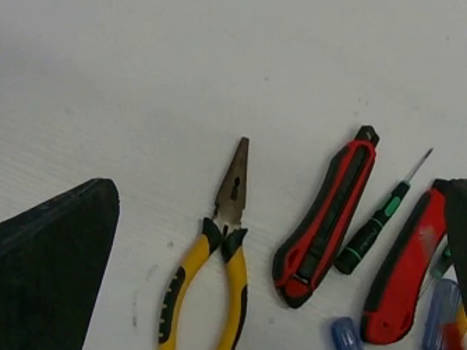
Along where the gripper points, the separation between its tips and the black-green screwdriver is 4.8 in.
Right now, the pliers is 9.7 in from the gripper tips.
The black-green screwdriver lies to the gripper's right.
